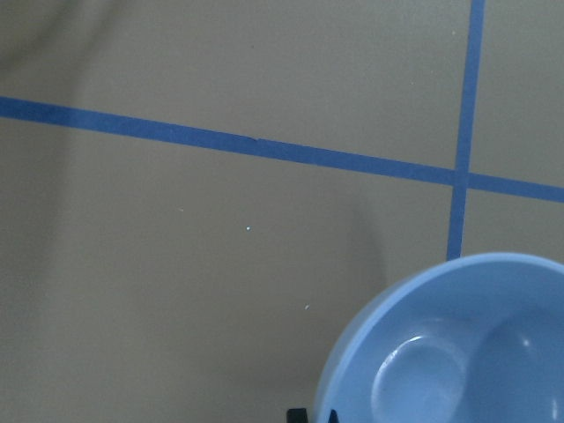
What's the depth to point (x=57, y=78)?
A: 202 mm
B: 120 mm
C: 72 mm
A
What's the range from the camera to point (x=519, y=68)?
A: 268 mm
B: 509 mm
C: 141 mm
A
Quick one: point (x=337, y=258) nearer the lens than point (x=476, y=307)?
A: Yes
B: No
B
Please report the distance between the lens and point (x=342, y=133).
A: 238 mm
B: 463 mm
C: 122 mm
A
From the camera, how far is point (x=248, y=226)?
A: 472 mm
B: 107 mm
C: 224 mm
C
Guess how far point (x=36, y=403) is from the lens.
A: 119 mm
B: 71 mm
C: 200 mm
C
